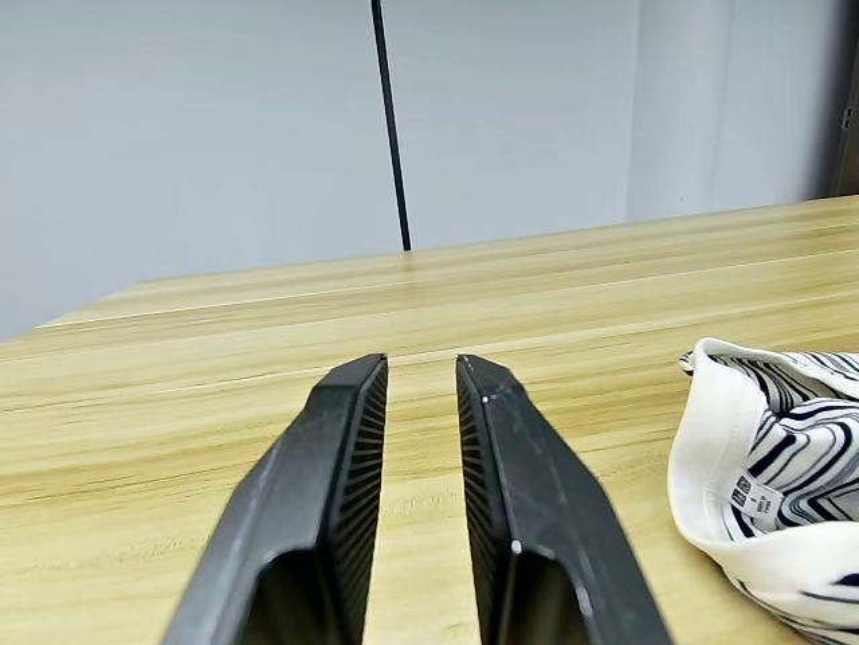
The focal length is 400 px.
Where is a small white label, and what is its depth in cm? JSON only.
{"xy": [753, 495], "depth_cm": 14.4}
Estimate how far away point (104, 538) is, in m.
0.179
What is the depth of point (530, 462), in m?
0.061
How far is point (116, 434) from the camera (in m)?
0.260
